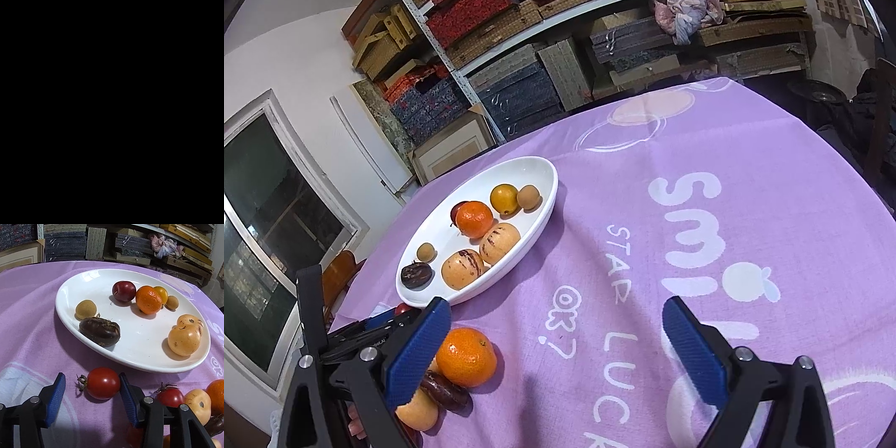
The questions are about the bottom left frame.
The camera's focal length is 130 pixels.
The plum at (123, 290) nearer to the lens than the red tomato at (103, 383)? No.
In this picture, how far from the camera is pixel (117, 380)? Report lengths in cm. It's roughly 10.5 cm from the lens.
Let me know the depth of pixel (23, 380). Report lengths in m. 0.102 m, roughly.
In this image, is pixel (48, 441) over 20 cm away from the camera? No.
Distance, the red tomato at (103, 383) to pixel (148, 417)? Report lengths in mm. Straight line: 49 mm.
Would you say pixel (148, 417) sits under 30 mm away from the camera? No.
